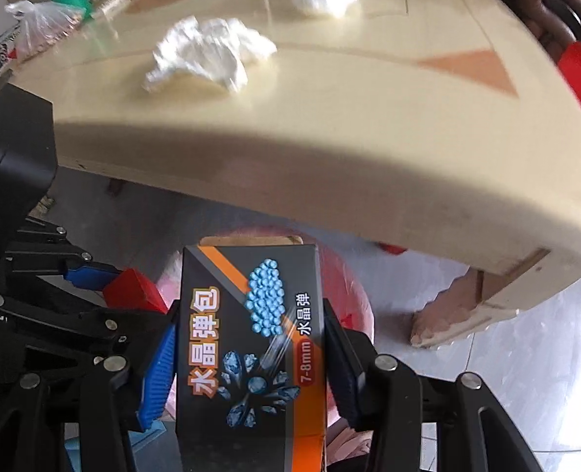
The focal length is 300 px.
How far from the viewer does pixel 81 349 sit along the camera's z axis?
4.37 inches

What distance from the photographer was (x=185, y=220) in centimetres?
71.0

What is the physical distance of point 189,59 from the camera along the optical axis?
0.591 feet

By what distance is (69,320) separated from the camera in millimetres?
110

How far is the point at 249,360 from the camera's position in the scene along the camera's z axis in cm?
9.2

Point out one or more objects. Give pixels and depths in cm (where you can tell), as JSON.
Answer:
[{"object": "bin", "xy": [344, 286], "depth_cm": 32.8}, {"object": "clear plastic bag", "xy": [43, 22]}, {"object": "cream table", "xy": [352, 135], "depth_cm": 16.4}]

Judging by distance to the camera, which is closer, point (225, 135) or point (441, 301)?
point (225, 135)

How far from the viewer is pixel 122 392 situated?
0.206ft

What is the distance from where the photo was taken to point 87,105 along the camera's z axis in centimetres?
21.8

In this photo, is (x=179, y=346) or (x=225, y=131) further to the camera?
(x=225, y=131)

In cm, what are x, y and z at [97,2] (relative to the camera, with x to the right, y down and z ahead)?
(-52.5, -68.0, 53.0)

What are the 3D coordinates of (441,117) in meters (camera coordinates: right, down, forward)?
(0.101, -0.076, 0.169)

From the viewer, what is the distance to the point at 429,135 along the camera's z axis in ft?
0.530

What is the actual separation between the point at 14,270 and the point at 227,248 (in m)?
0.129

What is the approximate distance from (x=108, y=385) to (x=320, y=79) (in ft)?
0.695

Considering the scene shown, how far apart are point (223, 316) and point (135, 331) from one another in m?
0.090

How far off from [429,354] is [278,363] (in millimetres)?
539

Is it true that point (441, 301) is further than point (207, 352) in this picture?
Yes
